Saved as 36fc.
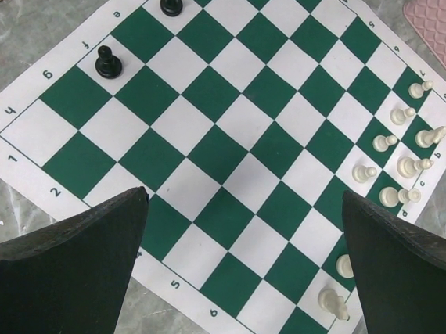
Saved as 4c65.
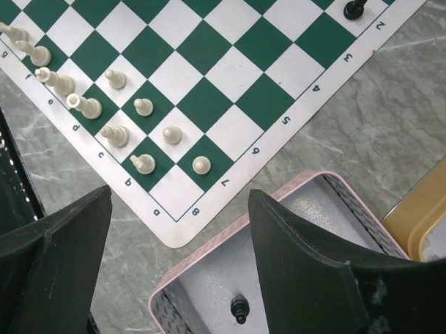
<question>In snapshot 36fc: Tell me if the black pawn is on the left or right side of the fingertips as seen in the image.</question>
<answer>Left</answer>
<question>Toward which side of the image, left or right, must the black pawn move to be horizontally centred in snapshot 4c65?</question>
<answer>Left</answer>
